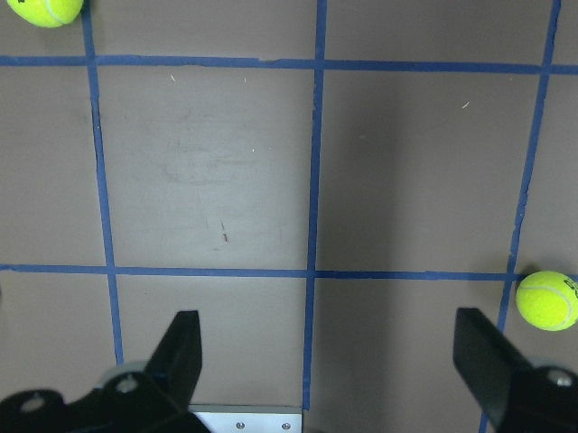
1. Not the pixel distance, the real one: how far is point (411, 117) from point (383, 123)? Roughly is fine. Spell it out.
Three centimetres
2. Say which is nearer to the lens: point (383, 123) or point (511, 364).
Point (511, 364)
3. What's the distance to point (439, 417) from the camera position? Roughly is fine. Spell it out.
Fifty-six centimetres
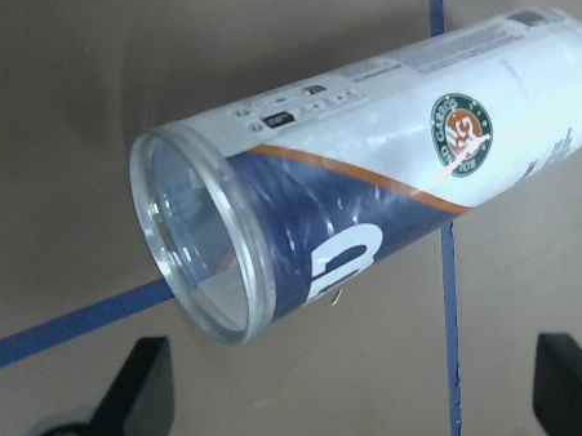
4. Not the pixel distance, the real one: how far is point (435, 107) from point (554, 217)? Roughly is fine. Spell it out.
Twenty-three centimetres
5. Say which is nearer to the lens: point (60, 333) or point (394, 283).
Point (60, 333)
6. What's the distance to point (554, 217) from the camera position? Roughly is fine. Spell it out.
Forty centimetres
